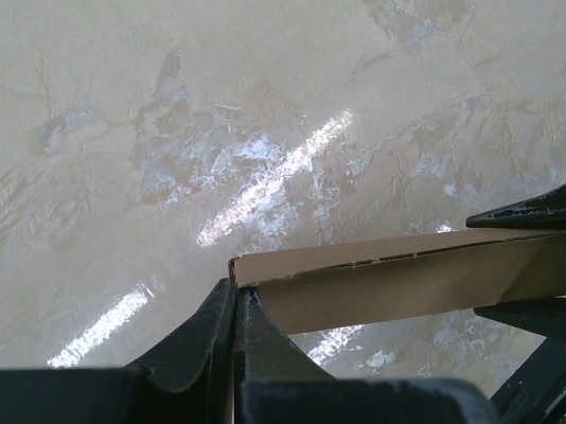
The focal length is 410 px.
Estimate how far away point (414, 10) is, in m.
0.321
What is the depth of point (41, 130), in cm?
29.5
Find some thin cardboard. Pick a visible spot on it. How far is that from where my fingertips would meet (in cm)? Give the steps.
Where the fingertips would meet: at (238, 290), depth ≈ 14.8 cm
Thin cardboard: at (319, 287), depth ≈ 15.2 cm
Forward = object depth − fingertip depth = 15.2 − 14.8 = 0.4 cm
Right of the fingertips ≈ 3.0 cm
Down from the fingertips ≈ 0.0 cm
Distance = √(forward² + right² + down²) = √(0.4² + 3.0² + 0.0²) = 3.0 cm
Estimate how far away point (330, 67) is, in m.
0.311
